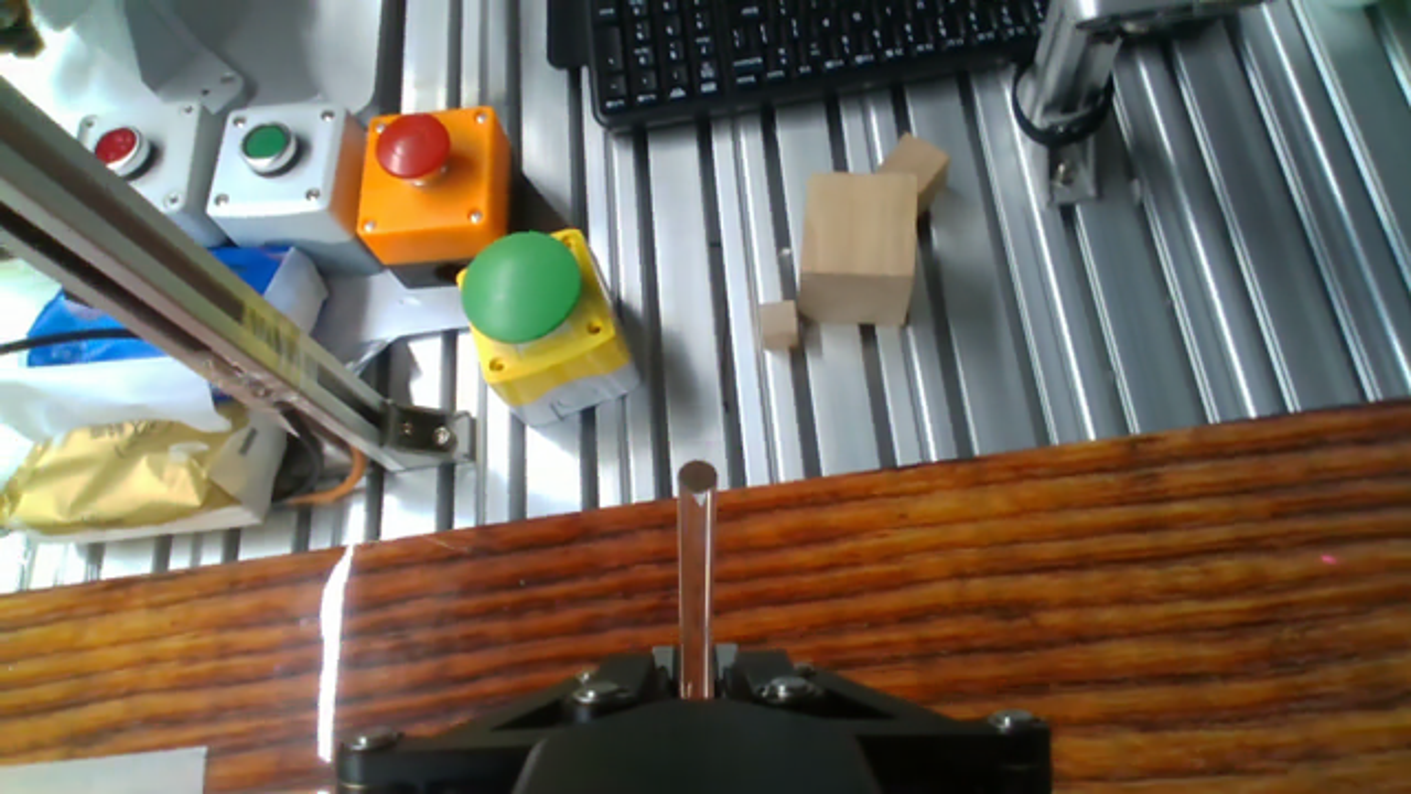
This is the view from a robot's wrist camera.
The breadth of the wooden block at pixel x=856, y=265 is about 2.1 inches.
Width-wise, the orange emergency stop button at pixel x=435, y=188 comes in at 3.1 inches.
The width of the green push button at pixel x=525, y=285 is 2.2 inches.
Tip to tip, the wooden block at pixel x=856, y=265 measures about 3.1 inches.
